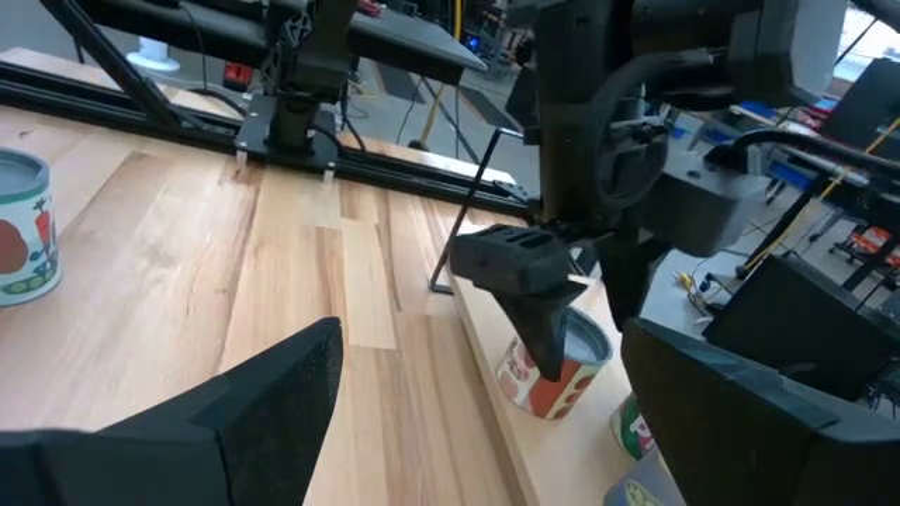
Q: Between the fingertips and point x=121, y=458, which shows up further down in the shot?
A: point x=121, y=458
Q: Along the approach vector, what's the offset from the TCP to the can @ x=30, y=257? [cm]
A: 18.6 cm
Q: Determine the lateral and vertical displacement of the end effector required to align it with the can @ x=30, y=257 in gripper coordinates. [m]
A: left: 0.290 m, down: 0.052 m
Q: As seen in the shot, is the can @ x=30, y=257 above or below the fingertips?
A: above
